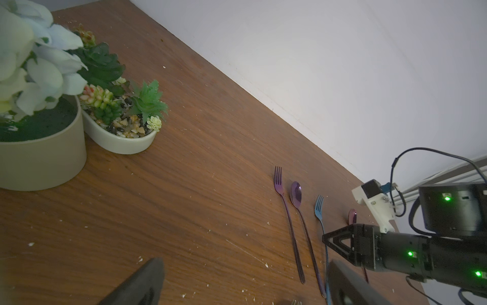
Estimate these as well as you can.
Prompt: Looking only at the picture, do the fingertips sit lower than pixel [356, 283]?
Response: No.

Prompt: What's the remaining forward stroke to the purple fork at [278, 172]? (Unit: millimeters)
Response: Roughly 326 mm.

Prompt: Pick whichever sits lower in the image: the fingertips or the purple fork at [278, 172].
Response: The fingertips.

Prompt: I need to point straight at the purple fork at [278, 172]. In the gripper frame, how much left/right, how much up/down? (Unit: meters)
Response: Right 0.091 m and down 0.134 m.

